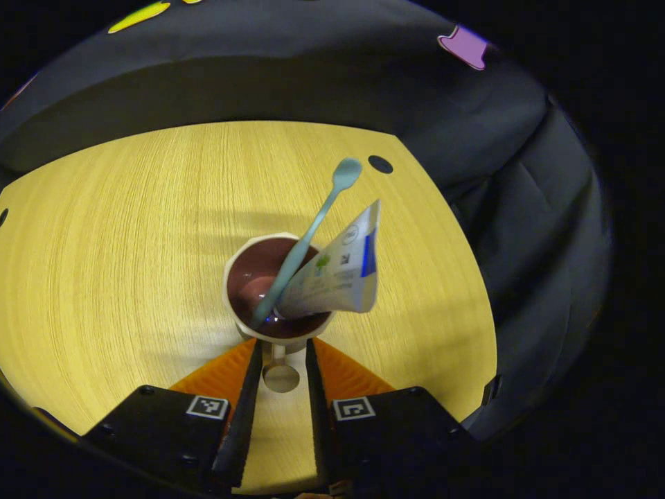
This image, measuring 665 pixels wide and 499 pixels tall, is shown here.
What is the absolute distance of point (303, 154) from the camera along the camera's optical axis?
33.4 centimetres

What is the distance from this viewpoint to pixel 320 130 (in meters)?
0.39

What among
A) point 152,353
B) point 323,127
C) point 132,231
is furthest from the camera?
point 323,127

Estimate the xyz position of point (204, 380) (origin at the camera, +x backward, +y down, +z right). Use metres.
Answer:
(-0.078, 0.075, -0.060)

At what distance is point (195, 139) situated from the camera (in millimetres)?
277

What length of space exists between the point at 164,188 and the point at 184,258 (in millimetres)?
127

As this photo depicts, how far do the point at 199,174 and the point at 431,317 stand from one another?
15.92 inches

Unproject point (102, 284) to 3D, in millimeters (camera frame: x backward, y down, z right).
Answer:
(-146, 45, -260)

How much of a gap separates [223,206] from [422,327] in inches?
12.66

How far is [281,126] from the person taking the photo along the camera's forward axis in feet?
1.17

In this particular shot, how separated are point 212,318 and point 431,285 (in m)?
0.30

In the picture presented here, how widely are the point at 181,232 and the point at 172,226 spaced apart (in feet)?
0.05

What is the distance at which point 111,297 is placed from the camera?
0.483 ft

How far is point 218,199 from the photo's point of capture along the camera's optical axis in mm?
246

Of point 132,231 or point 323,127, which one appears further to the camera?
point 323,127

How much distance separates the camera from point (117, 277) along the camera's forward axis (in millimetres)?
159

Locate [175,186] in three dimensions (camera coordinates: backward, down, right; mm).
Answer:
(-231, -101, -205)

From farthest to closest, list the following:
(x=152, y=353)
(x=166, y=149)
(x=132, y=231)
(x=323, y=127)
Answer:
1. (x=323, y=127)
2. (x=166, y=149)
3. (x=132, y=231)
4. (x=152, y=353)

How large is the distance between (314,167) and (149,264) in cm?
28.1

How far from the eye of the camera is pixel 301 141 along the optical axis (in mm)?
351

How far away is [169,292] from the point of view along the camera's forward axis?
18.1 cm

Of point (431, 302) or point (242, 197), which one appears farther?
point (431, 302)

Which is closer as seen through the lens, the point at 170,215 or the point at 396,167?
the point at 170,215
